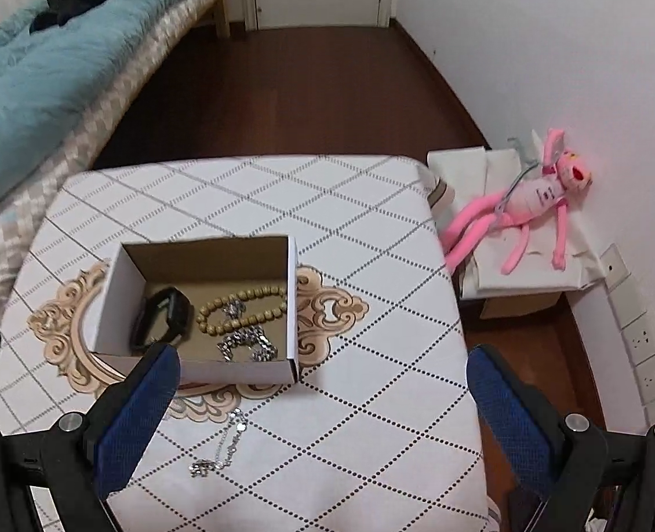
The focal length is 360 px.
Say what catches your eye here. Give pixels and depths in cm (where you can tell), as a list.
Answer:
- silver necklace [224, 448]
- beige bead bracelet [242, 306]
- open cardboard box [111, 308]: 28.7 cm
- table [355, 257]: 39.5 cm
- silver chain [246, 344]
- black wristband [163, 324]: 34.1 cm

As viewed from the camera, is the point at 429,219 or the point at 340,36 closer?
the point at 429,219

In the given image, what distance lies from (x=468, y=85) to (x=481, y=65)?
14.3cm

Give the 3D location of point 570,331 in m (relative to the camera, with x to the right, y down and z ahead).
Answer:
(0.610, 0.174, 0.739)

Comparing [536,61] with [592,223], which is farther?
[536,61]

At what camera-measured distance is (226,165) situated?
47.7cm

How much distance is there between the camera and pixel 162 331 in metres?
0.34

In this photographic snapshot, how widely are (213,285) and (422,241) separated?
24.0 centimetres

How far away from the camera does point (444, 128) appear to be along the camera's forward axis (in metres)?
1.30

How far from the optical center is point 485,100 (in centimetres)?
105.3

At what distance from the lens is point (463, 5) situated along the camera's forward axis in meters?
1.02

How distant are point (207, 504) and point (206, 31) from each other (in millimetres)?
2402

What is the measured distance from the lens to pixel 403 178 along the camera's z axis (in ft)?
1.53

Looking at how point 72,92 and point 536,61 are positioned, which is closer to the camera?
point 72,92

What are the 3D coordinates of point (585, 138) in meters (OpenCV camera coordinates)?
(0.590, -0.278, 0.618)

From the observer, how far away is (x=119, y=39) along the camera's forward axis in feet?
2.00

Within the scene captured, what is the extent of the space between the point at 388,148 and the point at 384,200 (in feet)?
2.78

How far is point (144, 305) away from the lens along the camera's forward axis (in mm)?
330
